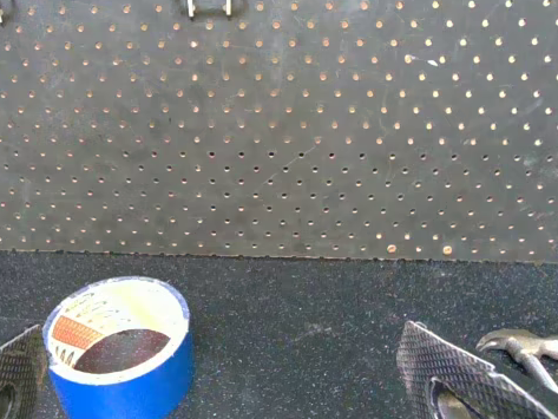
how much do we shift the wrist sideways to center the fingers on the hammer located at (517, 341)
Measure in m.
right 0.204m

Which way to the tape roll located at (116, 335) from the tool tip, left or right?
left

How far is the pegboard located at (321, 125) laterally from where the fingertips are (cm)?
right 7.7cm

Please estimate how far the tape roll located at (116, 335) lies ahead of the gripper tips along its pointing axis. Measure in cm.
around 14.1cm

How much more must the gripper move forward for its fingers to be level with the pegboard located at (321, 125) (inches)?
around 9.7in

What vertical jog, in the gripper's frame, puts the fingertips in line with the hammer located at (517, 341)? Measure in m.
down 0.134m

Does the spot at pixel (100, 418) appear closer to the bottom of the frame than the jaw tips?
yes

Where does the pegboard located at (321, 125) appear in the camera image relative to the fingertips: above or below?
above

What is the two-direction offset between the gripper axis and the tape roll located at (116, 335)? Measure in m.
left 0.085m, down 0.152m

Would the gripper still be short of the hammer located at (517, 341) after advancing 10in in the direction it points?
no

